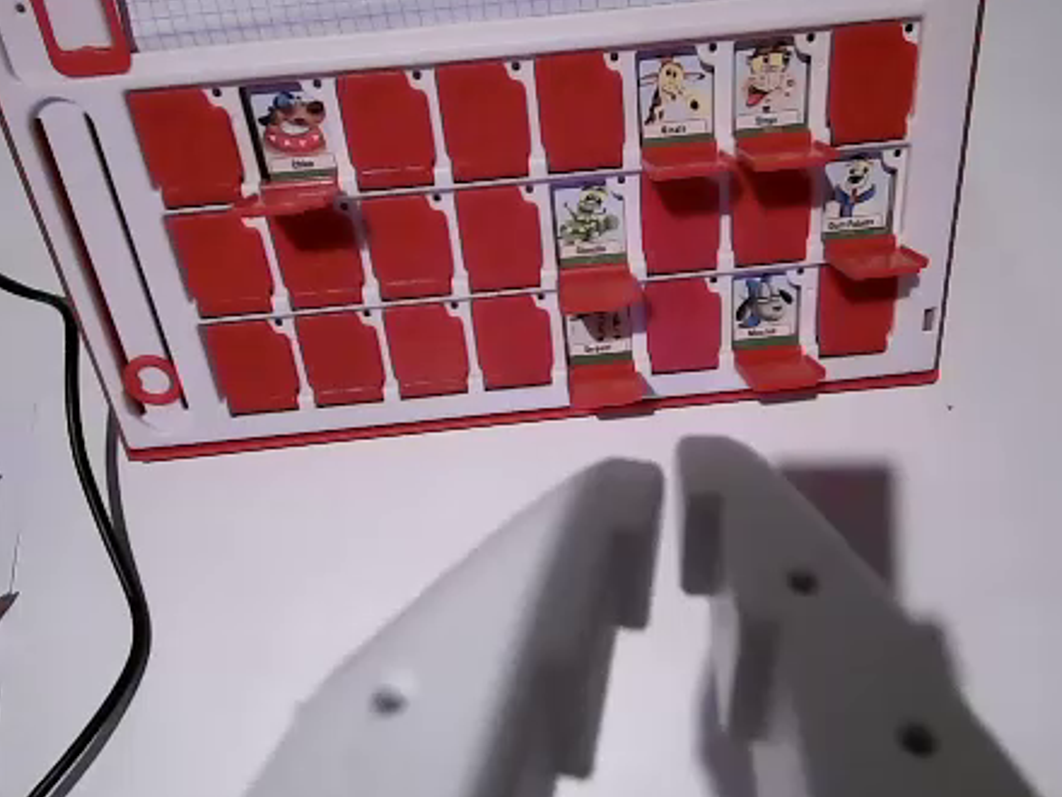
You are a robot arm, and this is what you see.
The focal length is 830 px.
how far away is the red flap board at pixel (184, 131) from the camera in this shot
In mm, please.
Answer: 266 mm
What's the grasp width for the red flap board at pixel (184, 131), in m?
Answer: 0.030 m
